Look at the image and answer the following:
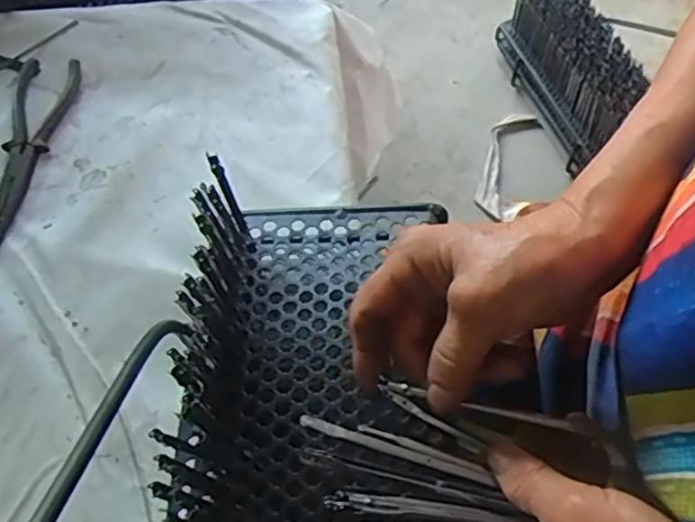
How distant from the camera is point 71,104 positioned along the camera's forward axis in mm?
587

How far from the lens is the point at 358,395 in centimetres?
35.4

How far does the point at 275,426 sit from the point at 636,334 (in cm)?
18.4

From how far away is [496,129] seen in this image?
1214 millimetres

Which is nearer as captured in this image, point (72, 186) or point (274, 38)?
point (72, 186)

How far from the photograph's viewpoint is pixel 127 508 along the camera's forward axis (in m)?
0.423

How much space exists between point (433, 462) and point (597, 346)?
0.431 feet

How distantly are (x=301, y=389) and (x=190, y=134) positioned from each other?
281mm

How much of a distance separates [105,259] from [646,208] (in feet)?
1.242

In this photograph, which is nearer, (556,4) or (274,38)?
(274,38)

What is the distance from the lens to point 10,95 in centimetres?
59.8

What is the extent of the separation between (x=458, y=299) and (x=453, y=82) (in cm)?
106.2

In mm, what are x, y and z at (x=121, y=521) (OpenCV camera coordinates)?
(-139, 160, 421)

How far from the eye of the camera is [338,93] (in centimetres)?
57.1

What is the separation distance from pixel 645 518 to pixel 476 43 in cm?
121.3

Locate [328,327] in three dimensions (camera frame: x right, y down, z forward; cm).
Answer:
(-1.1, 3.7, 37.6)

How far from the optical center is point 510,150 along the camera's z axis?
3.898 feet

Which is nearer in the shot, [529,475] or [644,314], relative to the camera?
[644,314]

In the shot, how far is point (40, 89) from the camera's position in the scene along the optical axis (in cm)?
60.3

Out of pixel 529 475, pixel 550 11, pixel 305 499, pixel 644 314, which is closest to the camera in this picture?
pixel 644 314

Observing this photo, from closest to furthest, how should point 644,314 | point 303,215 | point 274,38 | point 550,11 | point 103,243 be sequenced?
1. point 644,314
2. point 303,215
3. point 103,243
4. point 274,38
5. point 550,11

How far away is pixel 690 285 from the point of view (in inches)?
8.66

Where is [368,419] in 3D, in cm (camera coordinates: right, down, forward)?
(1.1, 8.1, 34.8)
